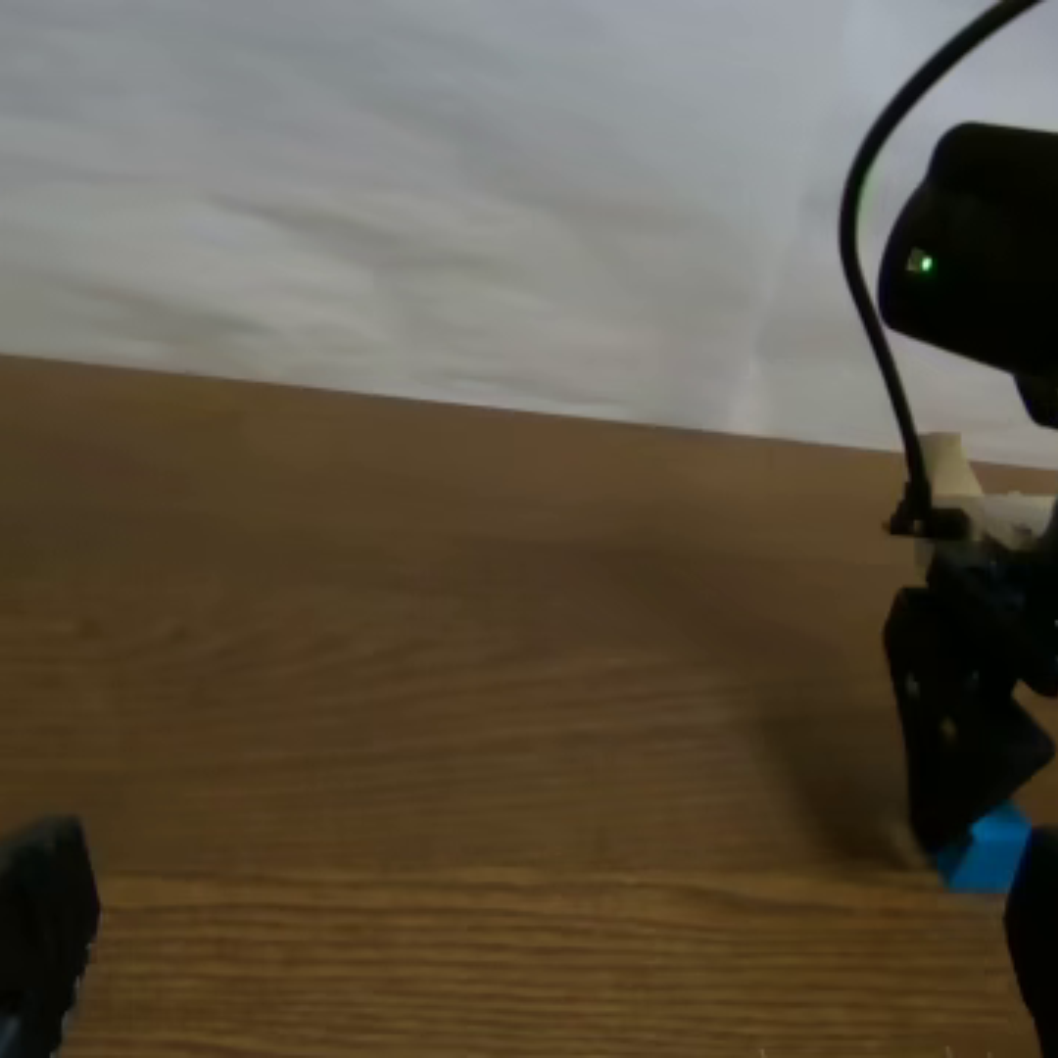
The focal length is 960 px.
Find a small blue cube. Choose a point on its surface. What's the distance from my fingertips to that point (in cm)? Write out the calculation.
Where the fingertips would meet: pixel (542, 883), depth ~ 9.6 cm
Small blue cube: pixel (977, 865), depth ~ 33.5 cm
Ahead = object depth - fingertip depth = 33.5 - 9.6 = 23.9 cm
Right of the fingertips ~ 15.4 cm
Down from the fingertips ~ 8.3 cm
Distance = sqrt(ahead**2 + right**2 + down**2) = sqrt(23.9**2 + 15.4**2 + 8.3**2) = 29.6 cm
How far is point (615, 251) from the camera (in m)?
0.597
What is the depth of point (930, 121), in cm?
58.0
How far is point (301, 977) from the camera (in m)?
0.271
